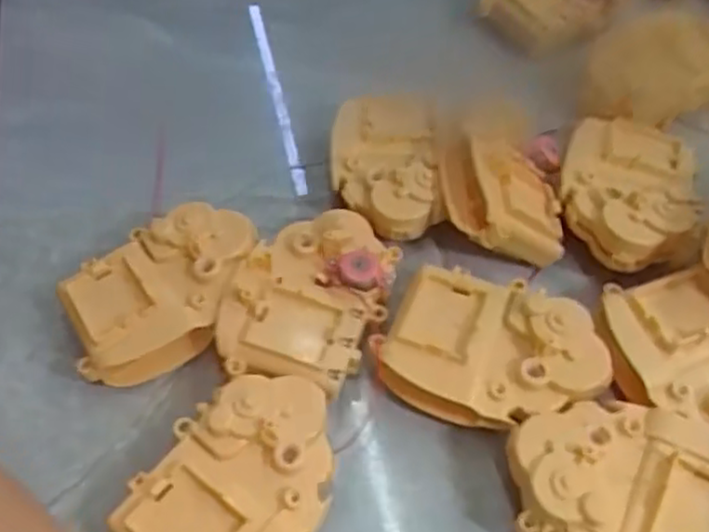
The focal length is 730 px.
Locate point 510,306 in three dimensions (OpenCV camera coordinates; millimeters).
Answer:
(74, 19, 347)

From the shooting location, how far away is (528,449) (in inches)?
11.97

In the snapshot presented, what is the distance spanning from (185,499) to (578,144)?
0.915ft

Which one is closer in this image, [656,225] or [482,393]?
[482,393]

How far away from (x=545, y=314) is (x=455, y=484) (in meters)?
0.09

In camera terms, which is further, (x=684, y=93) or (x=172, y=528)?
(x=684, y=93)

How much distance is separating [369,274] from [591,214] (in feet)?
0.41

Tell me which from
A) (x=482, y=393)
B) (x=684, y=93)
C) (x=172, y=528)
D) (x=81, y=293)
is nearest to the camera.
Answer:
(x=172, y=528)

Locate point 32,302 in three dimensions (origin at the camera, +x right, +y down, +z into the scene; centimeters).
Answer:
(-17.0, 1.9, 38.4)

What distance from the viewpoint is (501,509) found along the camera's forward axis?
1.063ft

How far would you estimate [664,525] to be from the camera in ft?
0.94

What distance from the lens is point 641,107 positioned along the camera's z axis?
0.44m

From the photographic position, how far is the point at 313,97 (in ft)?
1.80

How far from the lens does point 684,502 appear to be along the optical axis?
0.29 m

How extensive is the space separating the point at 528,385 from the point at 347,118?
0.19 meters

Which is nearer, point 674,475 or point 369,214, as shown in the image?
point 674,475

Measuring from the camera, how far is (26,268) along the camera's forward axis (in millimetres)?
401

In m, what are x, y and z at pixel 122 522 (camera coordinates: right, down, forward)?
(-0.093, 0.102, 0.291)

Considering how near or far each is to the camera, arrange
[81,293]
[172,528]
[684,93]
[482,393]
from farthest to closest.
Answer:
[684,93] > [81,293] > [482,393] > [172,528]

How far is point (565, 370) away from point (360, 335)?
0.320ft

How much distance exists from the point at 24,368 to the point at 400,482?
0.19 m

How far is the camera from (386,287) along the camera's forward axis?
14.20 inches

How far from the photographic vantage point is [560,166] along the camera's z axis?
406mm
